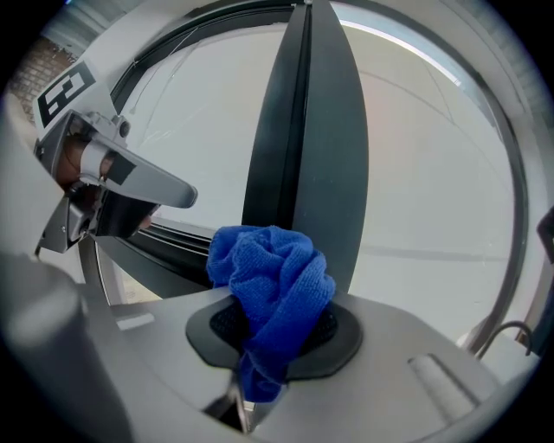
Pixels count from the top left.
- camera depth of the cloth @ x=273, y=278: 73 millimetres
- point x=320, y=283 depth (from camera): 64 millimetres
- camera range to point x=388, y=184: 180 millimetres
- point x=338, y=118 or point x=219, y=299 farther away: Point x=338, y=118
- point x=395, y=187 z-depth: 178 millimetres
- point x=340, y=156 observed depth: 105 millimetres
